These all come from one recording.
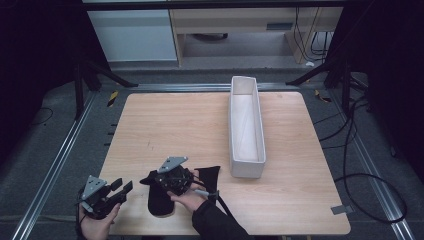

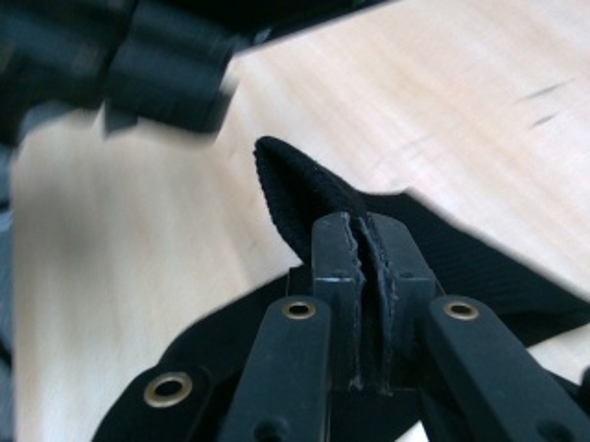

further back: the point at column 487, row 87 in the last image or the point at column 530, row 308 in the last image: The point at column 487, row 87 in the last image
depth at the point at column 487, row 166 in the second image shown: 208 millimeters
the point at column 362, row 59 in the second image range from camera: 276 millimeters
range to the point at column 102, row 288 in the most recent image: 198 millimeters
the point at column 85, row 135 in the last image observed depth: 268 millimeters
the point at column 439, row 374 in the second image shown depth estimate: 63 millimeters
